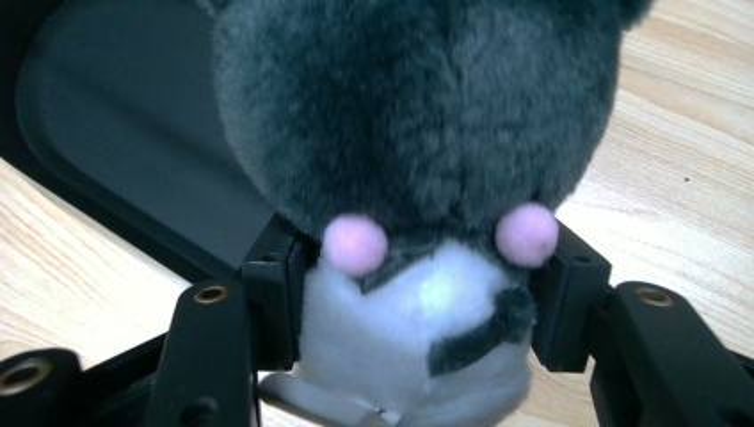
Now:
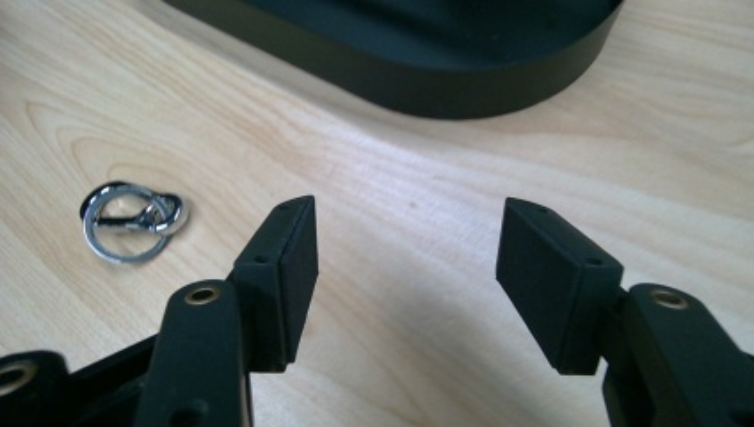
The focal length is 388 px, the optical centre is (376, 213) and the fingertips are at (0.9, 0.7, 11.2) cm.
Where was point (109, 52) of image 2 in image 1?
[8, 236]
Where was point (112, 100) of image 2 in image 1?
[21, 296]
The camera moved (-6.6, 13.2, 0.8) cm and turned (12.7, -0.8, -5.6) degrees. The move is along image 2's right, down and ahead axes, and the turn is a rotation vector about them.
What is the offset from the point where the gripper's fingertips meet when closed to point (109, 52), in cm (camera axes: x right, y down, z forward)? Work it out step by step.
In image 1: (8, 236)
Lens distortion: small
With the camera's turn undone = (8, 236) rotated by (-12.7, 0.8, 5.6) degrees = (3, 287)
Shift in y = 287 - 52 = 235 px
Pixels from centre = 287 - 213 = 74 px
Depth = (focal length * move down - pixels from centre * move ahead) / shift = (388 * 13.2 - 74 * 0.8) / 235 = (5121.6 - 59.2) / 235 = 5062.4 / 235 = 21.5 cm
Right of the camera ~ -15.0 cm
Down from the camera ~ -9.0 cm
Offset = (right, down, depth) - fingertips = (-15.0, -9.0, 21.5) - (0.9, 0.7, 11.2) = (-15.9, -9.7, 10.3) cm
Between the fingers? no
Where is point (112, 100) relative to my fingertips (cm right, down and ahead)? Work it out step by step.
In image 1: (21, 296)
Lens distortion: small
With the camera's turn undone = (21, 296) rotated by (-12.7, 0.8, 5.6) degrees = (-3, 352)
Shift in y = 352 - 100 = 252 px
Pixels from centre = 352 - 213 = 139 px
Depth = (focal length * move down - pixels from centre * move ahead) / shift = (388 * 13.2 - 139 * 0.8) / 252 = (5121.6 - 111.2) / 252 = 5010.4 / 252 = 19.9 cm
Right of the camera ~ -13.7 cm
Down from the camera ~ -5.8 cm
Offset = (right, down, depth) - fingertips = (-13.7, -5.8, 19.9) - (0.9, 0.7, 11.2) = (-14.6, -6.5, 8.7) cm
Between the fingers? no
